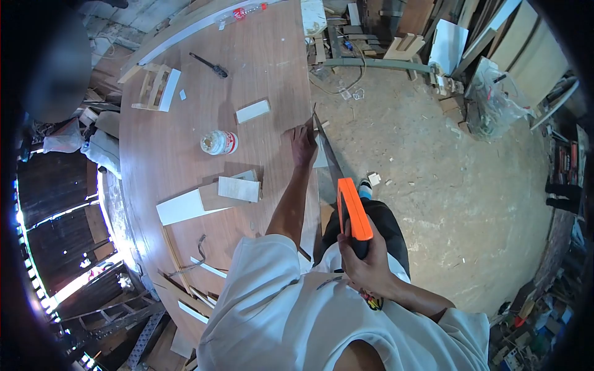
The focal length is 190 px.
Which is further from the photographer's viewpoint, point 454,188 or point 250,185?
point 454,188

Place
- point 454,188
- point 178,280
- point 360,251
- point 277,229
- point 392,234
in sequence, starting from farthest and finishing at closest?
point 454,188
point 178,280
point 392,234
point 277,229
point 360,251

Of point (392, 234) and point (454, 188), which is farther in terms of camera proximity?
point (454, 188)

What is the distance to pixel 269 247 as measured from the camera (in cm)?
29.4

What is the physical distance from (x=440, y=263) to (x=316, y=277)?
1768 mm

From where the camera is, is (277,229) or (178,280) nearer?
(277,229)

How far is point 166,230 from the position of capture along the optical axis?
757 millimetres

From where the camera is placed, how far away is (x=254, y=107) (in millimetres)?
575

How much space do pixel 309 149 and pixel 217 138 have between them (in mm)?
276

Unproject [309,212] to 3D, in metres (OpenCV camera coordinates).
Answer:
(0.006, 0.069, 0.643)

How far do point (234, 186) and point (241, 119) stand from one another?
0.232 m

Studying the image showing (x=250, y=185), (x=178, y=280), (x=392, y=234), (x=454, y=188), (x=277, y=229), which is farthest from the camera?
(x=454, y=188)

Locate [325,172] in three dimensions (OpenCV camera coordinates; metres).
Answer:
(0.125, -0.142, 1.347)

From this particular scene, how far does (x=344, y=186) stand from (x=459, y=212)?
167.4 cm

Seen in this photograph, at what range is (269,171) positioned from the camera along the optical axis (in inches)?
24.96

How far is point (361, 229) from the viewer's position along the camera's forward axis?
236mm

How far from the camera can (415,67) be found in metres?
1.027

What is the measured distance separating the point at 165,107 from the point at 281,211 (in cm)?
76.2

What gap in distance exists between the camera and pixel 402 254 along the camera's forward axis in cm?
56.3

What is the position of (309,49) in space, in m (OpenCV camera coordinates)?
(0.020, -1.099, 1.166)

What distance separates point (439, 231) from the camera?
135.7 cm

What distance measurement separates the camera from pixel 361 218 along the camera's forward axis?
0.247 meters

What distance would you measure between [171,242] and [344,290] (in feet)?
2.979
